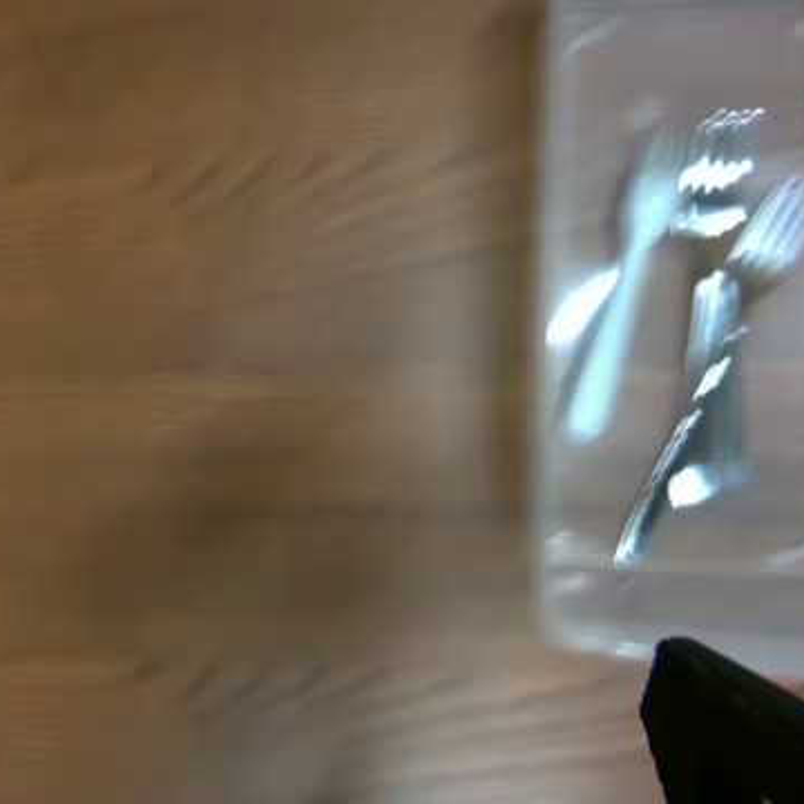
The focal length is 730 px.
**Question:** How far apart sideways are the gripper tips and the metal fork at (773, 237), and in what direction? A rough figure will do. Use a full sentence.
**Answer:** Laterally, the metal fork at (773, 237) lies away from the gripper tips by 24 centimeters to the right.

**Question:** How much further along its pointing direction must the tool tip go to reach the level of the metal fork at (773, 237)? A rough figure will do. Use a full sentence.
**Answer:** In the pointing direction, the distance still to close between the jaws and the metal fork at (773, 237) is 30 centimeters.

